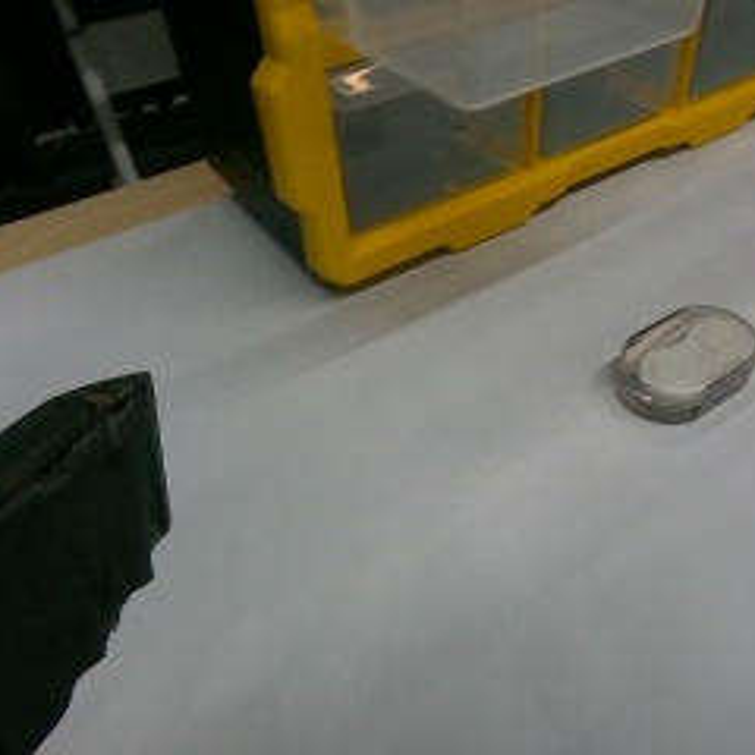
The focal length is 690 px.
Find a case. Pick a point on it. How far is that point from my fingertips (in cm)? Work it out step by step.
Where the fingertips would meet: pixel (495, 423), depth: about 11.4 cm
Case: pixel (687, 363), depth: about 27.4 cm
Ahead = object depth - fingertip depth = 27.4 - 11.4 = 16.0 cm
Right of the fingertips: about 9.1 cm
Down from the fingertips: about -1.3 cm
Distance = sqrt(ahead^2 + right^2 + down^2) = sqrt(16.0^2 + 9.1^2 + (-1.3)^2) = 18.5 cm
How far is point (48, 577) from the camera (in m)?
0.07
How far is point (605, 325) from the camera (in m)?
0.32
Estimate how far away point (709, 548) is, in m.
0.23
